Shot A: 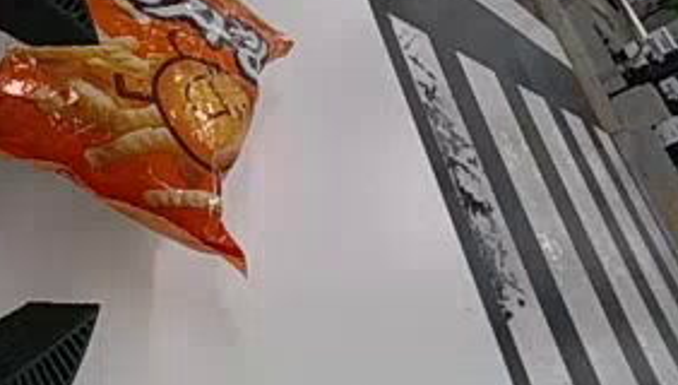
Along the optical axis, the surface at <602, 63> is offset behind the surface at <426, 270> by 650 cm.
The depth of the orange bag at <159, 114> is 24 cm.
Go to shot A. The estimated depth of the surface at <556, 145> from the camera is 412 cm.
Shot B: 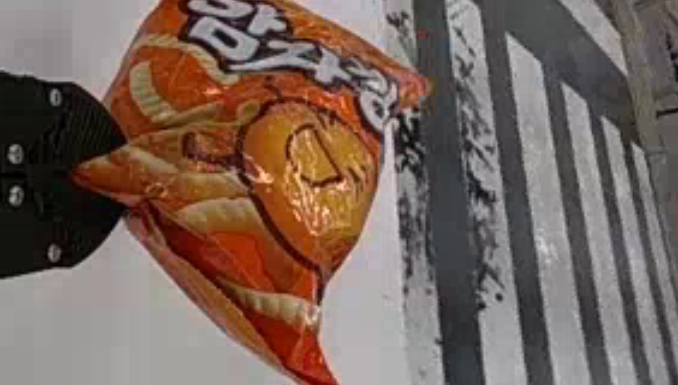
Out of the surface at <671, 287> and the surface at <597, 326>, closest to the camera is the surface at <597, 326>.
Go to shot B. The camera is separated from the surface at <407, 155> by 208 cm.
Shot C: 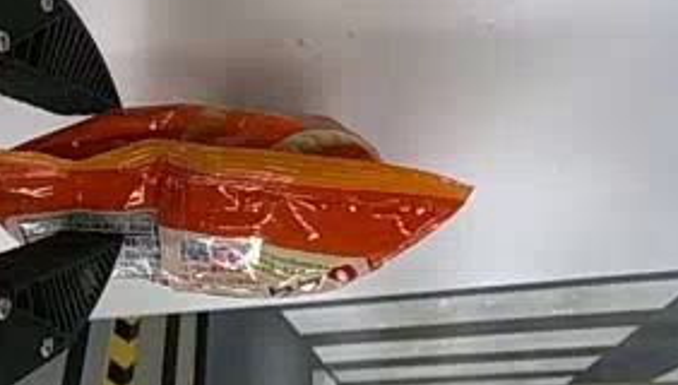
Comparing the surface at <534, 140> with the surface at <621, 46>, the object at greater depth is the surface at <534, 140>.
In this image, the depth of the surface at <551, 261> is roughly 52 cm.
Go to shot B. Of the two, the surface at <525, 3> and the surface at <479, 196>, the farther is the surface at <525, 3>.
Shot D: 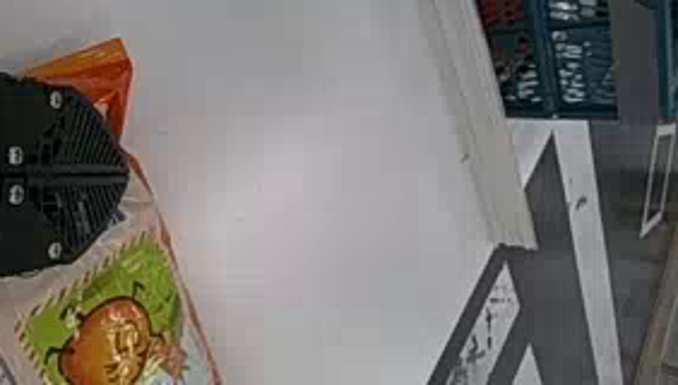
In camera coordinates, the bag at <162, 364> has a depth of 26 cm.
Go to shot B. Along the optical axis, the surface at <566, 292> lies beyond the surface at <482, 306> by 82 cm.
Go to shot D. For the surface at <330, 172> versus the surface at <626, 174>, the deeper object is the surface at <626, 174>.
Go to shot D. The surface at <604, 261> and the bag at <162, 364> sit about 465 cm from each other.
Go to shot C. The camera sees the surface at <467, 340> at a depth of 396 cm.
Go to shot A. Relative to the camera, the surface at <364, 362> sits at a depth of 39 cm.
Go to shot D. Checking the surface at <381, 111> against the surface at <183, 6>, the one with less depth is the surface at <183, 6>.
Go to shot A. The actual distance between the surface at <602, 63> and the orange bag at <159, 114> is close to 776 cm.
